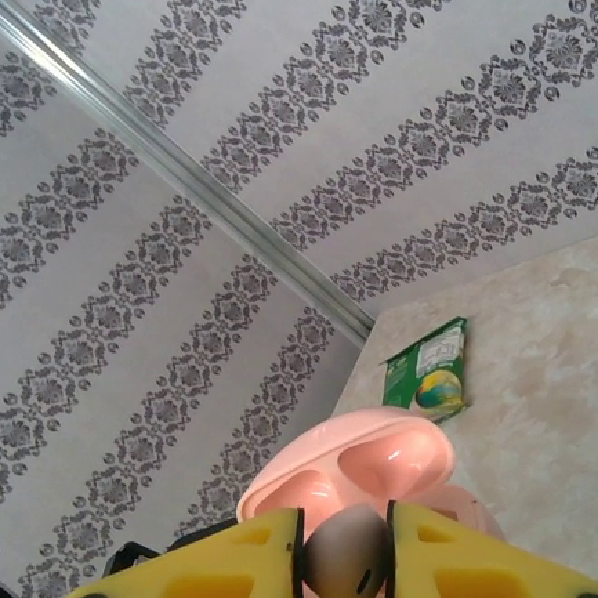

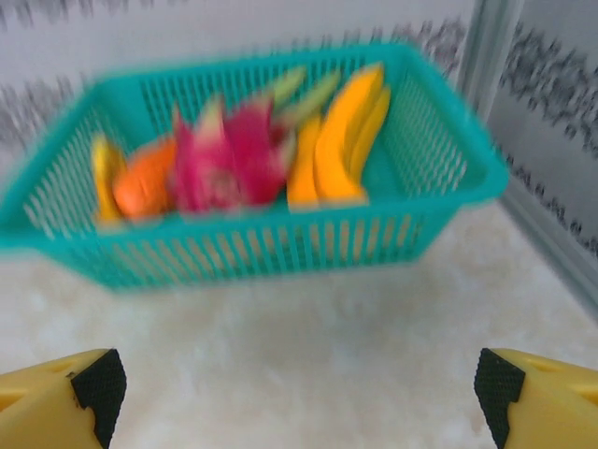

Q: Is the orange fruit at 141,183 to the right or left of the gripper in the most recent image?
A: Left
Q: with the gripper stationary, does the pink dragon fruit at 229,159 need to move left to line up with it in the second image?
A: No
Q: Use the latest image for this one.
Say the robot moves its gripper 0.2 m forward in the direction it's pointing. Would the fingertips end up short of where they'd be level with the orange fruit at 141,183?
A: Yes
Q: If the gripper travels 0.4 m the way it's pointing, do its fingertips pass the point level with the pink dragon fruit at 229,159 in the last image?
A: Yes
